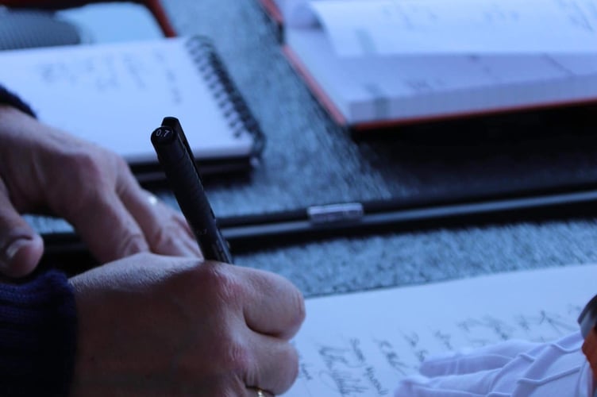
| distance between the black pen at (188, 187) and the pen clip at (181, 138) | 2.7 centimeters. |
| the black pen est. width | 1.2 centimeters. |
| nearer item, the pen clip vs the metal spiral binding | The pen clip. |
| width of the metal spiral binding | 1.5 centimeters. |
